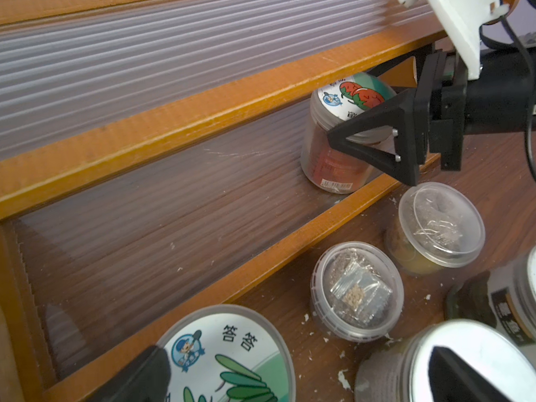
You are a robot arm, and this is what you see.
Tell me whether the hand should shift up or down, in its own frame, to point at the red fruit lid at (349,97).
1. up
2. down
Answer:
1.
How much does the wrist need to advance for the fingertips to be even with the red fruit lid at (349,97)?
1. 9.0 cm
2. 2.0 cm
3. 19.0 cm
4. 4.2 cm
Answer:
3.
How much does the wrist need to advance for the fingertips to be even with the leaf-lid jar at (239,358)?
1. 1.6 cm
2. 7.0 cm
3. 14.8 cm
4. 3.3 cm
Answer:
4.
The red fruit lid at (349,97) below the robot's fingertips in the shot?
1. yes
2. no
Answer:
2.
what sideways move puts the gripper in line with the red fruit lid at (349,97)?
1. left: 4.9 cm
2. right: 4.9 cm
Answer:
2.
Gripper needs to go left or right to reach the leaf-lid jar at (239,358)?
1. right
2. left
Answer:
2.
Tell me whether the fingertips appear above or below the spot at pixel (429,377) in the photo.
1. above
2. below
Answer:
1.
